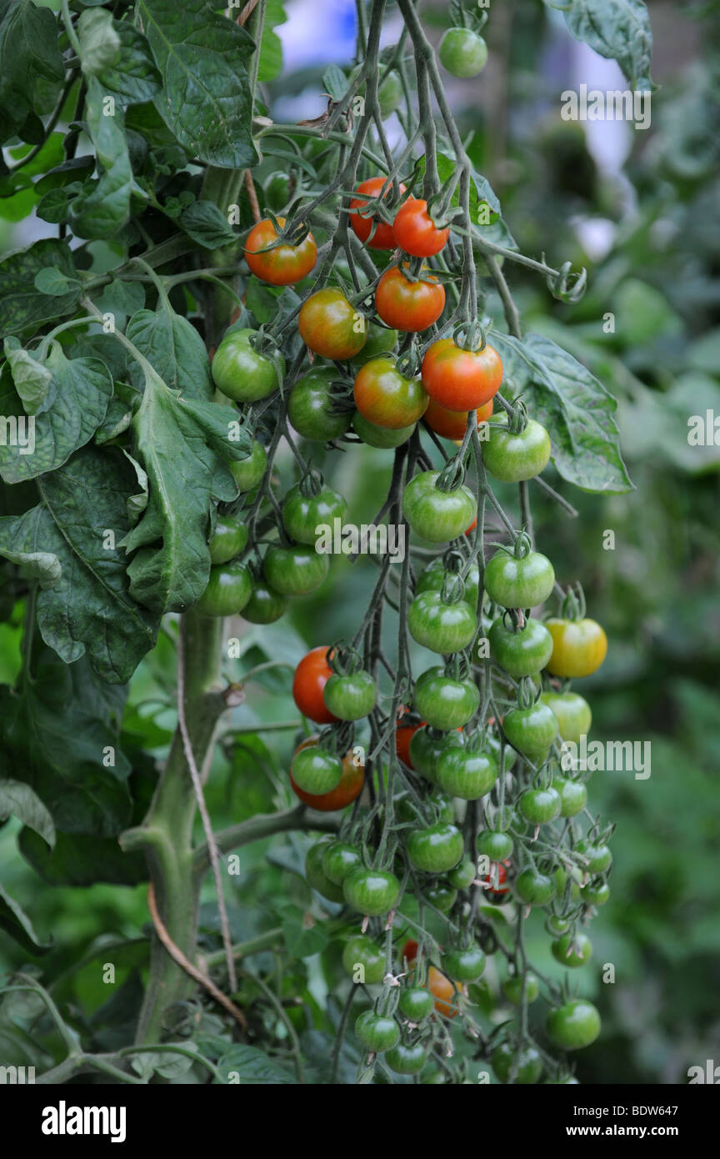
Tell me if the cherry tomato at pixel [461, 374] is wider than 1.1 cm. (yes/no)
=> yes
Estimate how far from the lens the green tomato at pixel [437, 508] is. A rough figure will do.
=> about 56 cm
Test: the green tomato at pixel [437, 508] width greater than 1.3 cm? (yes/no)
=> yes
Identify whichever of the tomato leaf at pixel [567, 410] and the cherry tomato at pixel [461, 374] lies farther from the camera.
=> the tomato leaf
